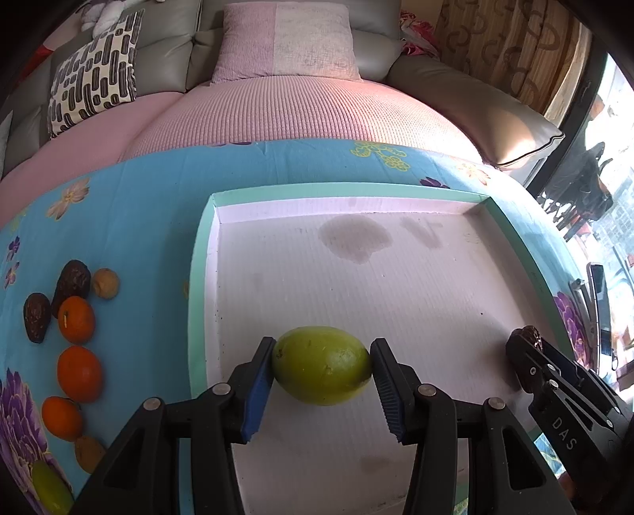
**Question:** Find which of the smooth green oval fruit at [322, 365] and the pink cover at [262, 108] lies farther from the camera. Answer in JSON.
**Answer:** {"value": "pink cover"}

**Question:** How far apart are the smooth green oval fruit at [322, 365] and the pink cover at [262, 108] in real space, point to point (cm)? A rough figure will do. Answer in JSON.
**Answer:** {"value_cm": 41}

